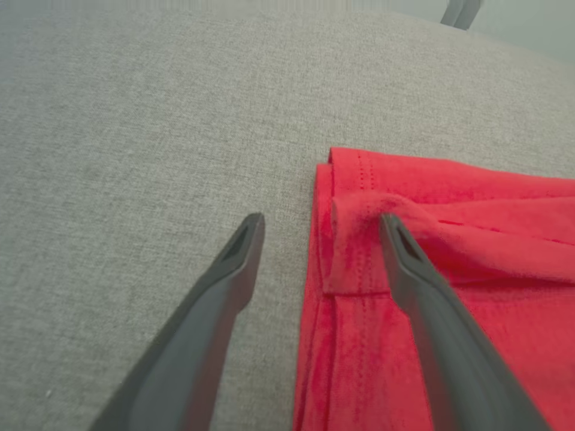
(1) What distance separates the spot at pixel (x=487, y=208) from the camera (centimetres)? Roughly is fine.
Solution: 12 cm.
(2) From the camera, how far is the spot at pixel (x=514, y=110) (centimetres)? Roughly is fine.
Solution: 21 cm.
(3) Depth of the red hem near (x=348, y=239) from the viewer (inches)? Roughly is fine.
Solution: 4 in.
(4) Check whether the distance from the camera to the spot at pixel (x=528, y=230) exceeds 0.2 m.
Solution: No.
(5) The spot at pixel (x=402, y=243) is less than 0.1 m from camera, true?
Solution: Yes.
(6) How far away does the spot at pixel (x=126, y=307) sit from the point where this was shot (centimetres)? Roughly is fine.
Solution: 12 cm.
